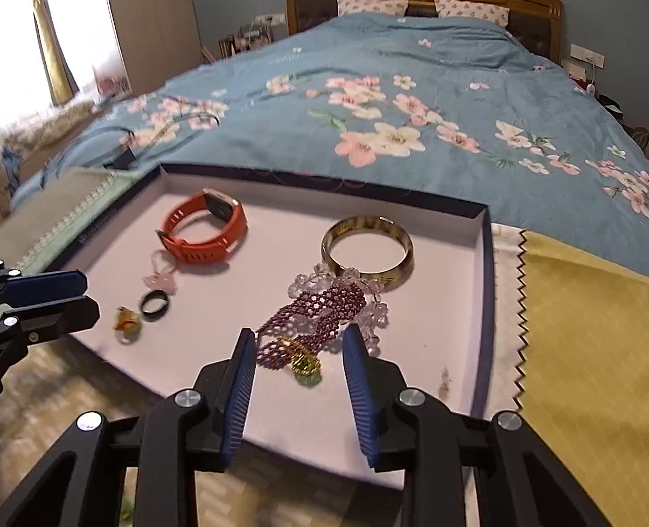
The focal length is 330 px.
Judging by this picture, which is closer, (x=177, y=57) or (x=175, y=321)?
(x=175, y=321)

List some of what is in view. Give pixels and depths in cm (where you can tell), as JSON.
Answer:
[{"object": "green-and-gold ring", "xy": [304, 360]}, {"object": "brown bangle", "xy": [369, 250]}, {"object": "yellow bead ring", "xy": [126, 321]}, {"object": "black ring", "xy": [154, 303]}, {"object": "purple bead bracelet", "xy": [318, 314]}, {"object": "orange watch", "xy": [204, 228], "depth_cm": 25.6}]

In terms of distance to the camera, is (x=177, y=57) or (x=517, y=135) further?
(x=177, y=57)

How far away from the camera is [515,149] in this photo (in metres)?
0.540

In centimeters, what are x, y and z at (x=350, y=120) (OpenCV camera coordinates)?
(4.6, -23.3, 50.7)

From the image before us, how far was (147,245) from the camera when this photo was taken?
24.6 centimetres

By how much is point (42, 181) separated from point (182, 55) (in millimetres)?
2136

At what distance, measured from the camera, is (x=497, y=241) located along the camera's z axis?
0.731 feet

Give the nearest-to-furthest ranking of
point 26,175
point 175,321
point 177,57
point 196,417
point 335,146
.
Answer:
point 196,417
point 175,321
point 335,146
point 26,175
point 177,57

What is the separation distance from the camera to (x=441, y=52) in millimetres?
1161

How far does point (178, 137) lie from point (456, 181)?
61.8cm

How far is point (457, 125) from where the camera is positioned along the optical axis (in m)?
0.602

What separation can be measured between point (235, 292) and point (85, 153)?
791 mm

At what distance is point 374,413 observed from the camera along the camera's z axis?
7.7cm

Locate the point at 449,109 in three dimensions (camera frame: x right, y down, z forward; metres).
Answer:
(0.293, -0.349, 0.662)

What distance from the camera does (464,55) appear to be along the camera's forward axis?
1.137 metres

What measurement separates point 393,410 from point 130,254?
0.804 feet

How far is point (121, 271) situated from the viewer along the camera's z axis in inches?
8.98
